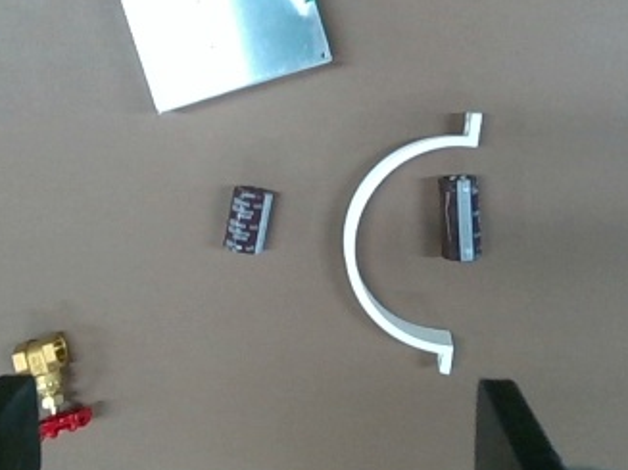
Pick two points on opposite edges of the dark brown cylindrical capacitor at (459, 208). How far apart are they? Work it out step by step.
Physical size ≈ 6.3 cm
Endpoints: (458, 175), (462, 259)
Size in pixels = √((462 - 458)² + (259 - 175)²) = 84 px
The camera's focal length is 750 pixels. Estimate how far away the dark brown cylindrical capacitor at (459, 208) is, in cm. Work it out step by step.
Distance = focal length · physical size / size in pixels = 750 · 6.3 / 84 = 56.2 cm
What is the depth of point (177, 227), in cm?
57.9
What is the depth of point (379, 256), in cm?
58.1
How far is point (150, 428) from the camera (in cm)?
59.6
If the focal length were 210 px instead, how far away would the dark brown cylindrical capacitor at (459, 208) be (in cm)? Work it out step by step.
Distance = focal length · physical size / size in pixels = 210 · 6.3 / 84 = 15.8 cm
